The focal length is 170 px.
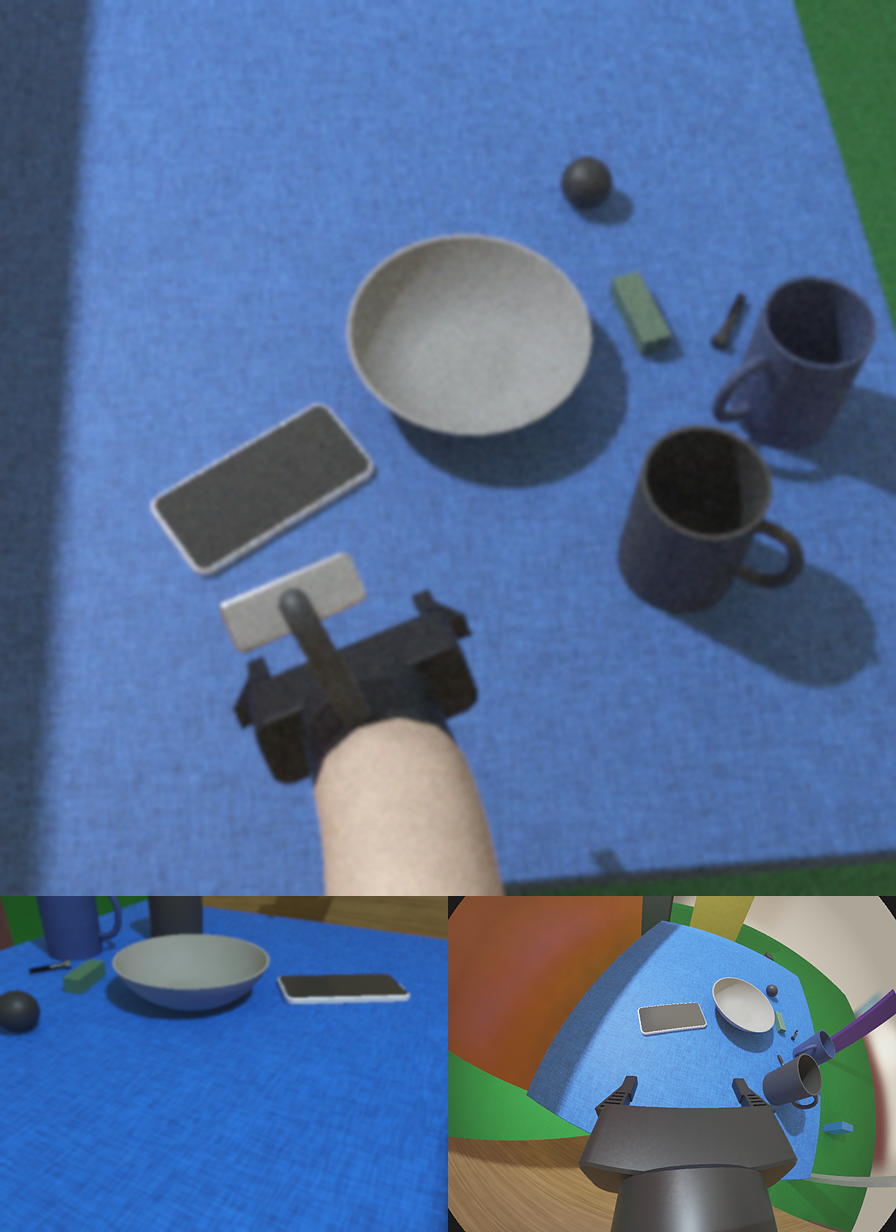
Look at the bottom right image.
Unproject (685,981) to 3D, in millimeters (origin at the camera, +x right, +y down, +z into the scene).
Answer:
(37, -229, 421)

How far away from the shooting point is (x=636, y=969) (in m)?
0.418

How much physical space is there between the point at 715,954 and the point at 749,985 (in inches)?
8.63

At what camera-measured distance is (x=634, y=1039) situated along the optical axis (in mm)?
336

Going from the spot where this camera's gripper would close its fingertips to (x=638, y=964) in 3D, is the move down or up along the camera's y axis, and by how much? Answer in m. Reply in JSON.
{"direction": "up", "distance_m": 0.316}

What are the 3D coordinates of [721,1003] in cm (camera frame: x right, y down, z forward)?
(12.6, -15.7, 39.7)

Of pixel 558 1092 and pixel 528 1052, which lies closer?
pixel 558 1092

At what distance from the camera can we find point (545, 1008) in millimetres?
355

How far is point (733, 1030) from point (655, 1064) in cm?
20.9

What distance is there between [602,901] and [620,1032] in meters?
0.475

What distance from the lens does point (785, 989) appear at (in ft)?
1.665

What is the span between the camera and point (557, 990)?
37.4 cm

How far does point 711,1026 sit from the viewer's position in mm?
375

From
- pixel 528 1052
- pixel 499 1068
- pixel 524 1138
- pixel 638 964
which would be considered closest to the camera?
pixel 499 1068

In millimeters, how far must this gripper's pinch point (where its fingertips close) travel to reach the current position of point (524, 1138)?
1499

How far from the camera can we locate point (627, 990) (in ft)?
1.260

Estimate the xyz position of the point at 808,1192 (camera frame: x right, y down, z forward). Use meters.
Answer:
(1.431, 1.359, 0.928)

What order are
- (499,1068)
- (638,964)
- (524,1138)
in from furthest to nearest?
(524,1138)
(638,964)
(499,1068)

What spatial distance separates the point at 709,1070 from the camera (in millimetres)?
333

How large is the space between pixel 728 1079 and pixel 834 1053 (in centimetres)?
31.4

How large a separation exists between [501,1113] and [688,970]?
5.821 feet

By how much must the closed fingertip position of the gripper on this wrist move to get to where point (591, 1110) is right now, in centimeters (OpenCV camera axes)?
(-16.1, 7.0, 12.7)

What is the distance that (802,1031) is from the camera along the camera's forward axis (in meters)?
0.433

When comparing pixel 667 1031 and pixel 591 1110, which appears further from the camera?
pixel 667 1031

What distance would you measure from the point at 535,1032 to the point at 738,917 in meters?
2.212
